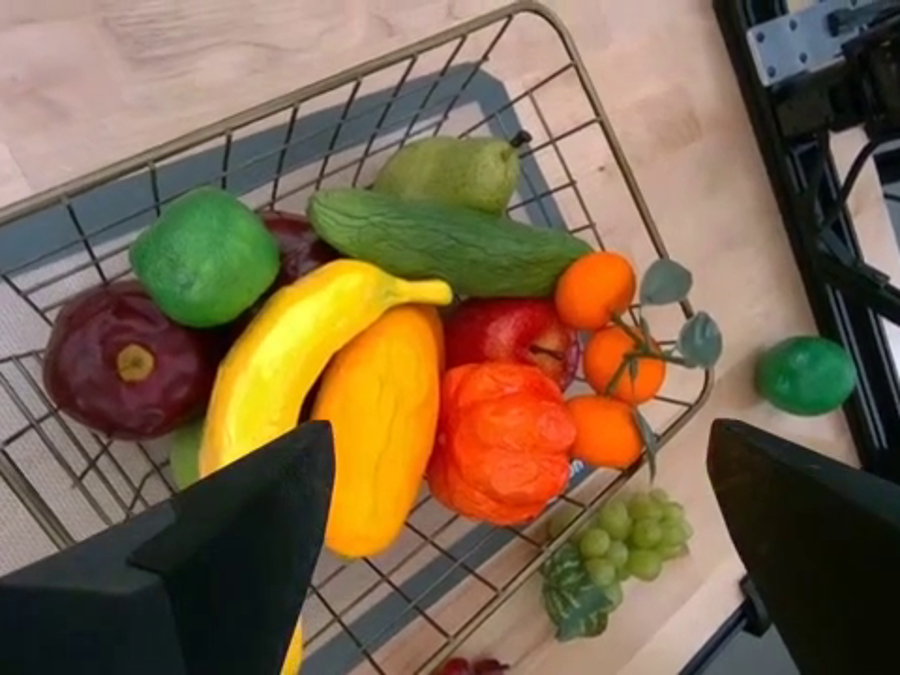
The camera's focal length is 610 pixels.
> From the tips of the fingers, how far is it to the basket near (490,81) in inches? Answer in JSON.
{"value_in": 14.2}
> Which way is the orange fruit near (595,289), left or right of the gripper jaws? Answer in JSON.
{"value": "right"}
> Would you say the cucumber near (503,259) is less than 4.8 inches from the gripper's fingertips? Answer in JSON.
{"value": false}
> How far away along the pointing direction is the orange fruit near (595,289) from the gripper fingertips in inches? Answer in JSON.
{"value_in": 8.0}
